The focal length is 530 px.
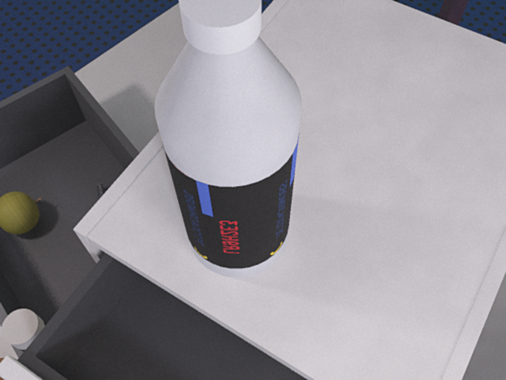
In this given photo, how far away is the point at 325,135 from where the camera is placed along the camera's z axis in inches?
15.64

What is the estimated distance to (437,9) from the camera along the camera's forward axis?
212.6 centimetres

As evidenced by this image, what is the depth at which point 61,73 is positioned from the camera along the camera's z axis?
827 mm

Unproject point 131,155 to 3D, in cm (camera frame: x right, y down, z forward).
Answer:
(-17.1, -4.8, 74.8)

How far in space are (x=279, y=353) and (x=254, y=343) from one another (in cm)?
1.8

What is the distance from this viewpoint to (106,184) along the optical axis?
0.861 metres

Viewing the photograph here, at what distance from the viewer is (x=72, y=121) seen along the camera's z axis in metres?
0.907

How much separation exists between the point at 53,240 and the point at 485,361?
645mm

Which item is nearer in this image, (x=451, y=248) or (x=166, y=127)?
(x=166, y=127)

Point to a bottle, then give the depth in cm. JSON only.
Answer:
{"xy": [230, 137], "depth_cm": 22.0}

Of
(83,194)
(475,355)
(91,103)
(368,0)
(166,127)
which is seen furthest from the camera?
(83,194)

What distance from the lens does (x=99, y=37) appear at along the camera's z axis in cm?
206.7

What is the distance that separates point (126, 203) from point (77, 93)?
1.704ft

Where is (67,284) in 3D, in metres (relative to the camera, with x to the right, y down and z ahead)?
(-0.271, 0.138, 0.775)

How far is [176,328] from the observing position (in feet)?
1.325

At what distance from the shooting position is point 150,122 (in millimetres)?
928

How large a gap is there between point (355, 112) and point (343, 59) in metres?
0.055

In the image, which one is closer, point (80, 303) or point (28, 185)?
point (80, 303)
